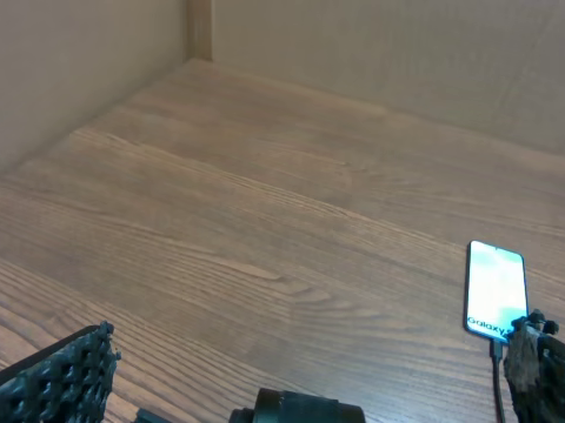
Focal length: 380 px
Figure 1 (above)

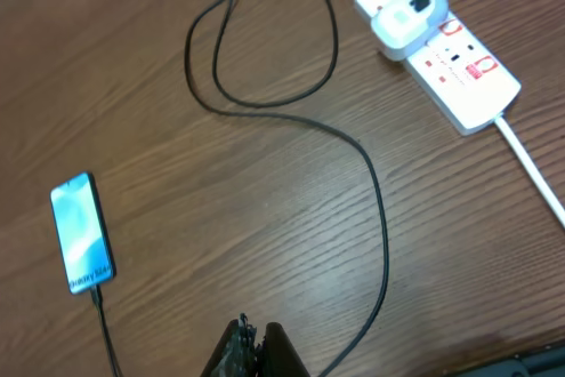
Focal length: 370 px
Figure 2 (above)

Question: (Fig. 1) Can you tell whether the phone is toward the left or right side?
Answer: Right

